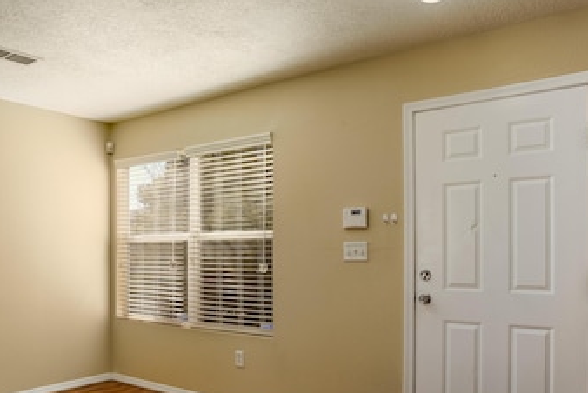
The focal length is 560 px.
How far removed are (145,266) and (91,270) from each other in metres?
0.53

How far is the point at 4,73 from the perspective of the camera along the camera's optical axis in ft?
12.7

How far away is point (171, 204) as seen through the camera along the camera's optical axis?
4799 millimetres

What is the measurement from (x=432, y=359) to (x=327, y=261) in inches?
36.6

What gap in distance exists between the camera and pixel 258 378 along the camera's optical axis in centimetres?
411

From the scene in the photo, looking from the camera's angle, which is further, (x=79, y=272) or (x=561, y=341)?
(x=79, y=272)

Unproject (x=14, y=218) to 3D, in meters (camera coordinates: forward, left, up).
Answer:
(4.43, 2.29, -0.18)

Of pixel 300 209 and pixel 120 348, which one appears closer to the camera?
pixel 300 209

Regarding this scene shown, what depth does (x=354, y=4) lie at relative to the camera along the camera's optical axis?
121 inches

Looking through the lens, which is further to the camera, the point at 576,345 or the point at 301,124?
the point at 301,124

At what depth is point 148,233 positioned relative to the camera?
4.96m

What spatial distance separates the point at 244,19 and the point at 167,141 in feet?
6.24

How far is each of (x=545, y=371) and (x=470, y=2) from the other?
6.52 feet

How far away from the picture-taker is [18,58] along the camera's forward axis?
361cm

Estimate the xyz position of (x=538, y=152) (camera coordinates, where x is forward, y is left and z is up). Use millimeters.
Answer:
(3236, -1311, 225)

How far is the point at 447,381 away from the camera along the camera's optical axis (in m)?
3.37

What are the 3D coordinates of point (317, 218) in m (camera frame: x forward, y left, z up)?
(3.96, -0.15, -0.16)

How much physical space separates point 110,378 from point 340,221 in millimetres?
2802

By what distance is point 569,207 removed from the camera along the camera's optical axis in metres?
3.13

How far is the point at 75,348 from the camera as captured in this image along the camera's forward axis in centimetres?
477

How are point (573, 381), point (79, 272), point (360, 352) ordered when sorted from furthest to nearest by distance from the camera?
point (79, 272), point (360, 352), point (573, 381)

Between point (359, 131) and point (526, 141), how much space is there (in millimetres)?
1029

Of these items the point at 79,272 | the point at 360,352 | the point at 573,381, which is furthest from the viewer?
the point at 79,272
